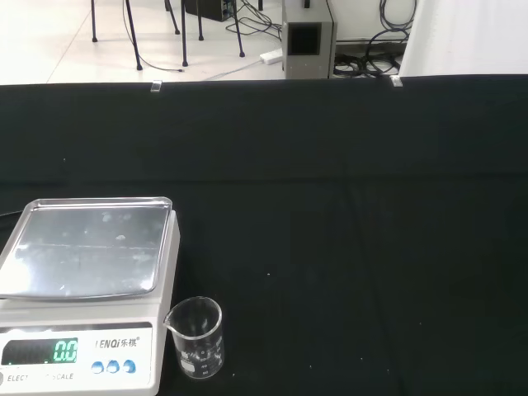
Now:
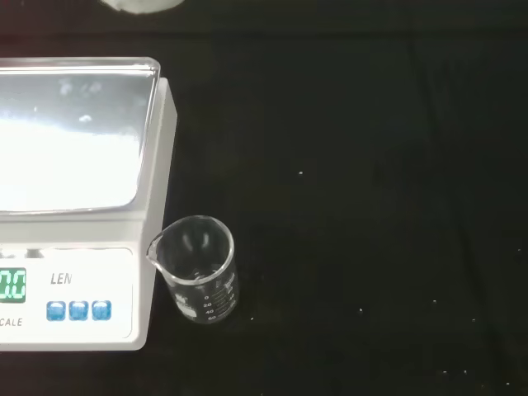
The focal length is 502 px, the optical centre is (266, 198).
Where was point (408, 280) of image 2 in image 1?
[344, 345]
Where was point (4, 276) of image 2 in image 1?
[61, 345]
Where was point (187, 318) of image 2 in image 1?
[188, 374]
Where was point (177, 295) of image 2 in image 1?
[182, 352]
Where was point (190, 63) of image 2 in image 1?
[189, 200]
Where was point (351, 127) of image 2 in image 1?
[305, 242]
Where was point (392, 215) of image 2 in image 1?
[333, 301]
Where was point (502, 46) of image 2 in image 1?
[410, 186]
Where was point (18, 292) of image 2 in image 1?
[70, 356]
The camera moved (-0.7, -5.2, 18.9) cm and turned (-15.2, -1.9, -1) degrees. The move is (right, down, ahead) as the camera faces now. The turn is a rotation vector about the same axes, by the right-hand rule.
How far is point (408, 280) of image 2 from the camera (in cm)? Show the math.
Same point in image 1: (344, 345)
Lens distortion: small
Corrected for the turn = (344, 345) rotated by (15.2, 1.9, 1) degrees = (356, 210)
Disparity in y = 210 − 280 = -70 px
Pixels from centre = 210 − 198 = 12 px
Depth = (focal length × move down − pixels from centre × move ahead) ÷ disparity = (502 × (-5.2) − 12 × 18.9) ÷ (-70) = (-2610.4 − 226.8) ÷ (-70) = -2837.2 ÷ (-70) = 40.5 cm
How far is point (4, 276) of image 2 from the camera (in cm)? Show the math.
Same point in image 1: (61, 345)
Lens distortion: small
Corrected for the turn = (61, 345) rotated by (15.2, 1.9, 1) degrees = (87, 204)
Disparity in x = 87 − 4 = 83 px
Pixels from centre = 87 − 266 = -179 px
Depth = (focal length × move right − pixels from centre × move ahead) ÷ disparity = (502 × (-0.7) − (-179) × 18.9) ÷ 83 = (-351.4 − (-3383.1)) ÷ 83 = 3031.7 ÷ 83 = 36.5 cm
